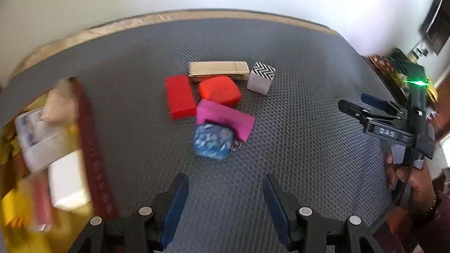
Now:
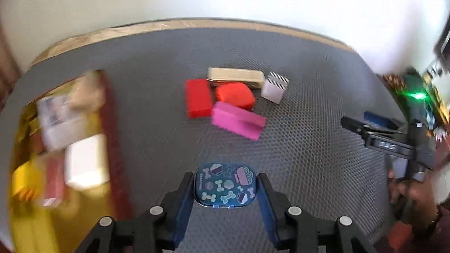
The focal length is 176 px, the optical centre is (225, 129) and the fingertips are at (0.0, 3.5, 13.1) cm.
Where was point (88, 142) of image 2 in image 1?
[69, 159]
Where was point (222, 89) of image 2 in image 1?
[205, 84]
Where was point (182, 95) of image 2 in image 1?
[163, 95]
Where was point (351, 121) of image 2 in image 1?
[350, 105]
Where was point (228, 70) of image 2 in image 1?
[209, 64]
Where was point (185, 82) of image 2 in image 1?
[165, 80]
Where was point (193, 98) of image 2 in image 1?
[175, 98]
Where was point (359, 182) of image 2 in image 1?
[357, 170]
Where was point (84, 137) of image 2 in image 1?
[64, 154]
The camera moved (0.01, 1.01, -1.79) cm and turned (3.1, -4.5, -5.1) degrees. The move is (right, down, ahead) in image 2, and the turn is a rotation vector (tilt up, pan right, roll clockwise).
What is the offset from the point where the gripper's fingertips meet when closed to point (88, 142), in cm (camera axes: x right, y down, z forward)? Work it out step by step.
Match in image 1: (69, 159)
Lens distortion: too large to triangulate
Estimated depth ≈ 15.9 cm
Right of the camera ≈ -16.0 cm
Down from the camera ≈ 1.5 cm
Offset = (right, down, depth) - fingertips = (-16.0, 1.5, 15.9) - (0.0, 3.5, 13.1) = (-16.0, -2.0, 2.8) cm
Between the fingers? no
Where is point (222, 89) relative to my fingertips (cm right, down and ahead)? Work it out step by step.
Match in image 1: (205, 84)
Lens distortion: small
Without the rotation = (205, 84) rotated by (-3.1, 4.5, 5.1) degrees = (223, 93)
Shift in y = 93 - 89 = 4 px, too small to triangulate
Estimated depth ≈ 24.6 cm
Right of the camera ≈ -0.4 cm
Down from the camera ≈ -5.8 cm
Offset = (right, down, depth) - fingertips = (-0.4, -5.8, 24.6) - (0.0, 3.5, 13.1) = (-0.4, -9.3, 11.5) cm
Between the fingers? no
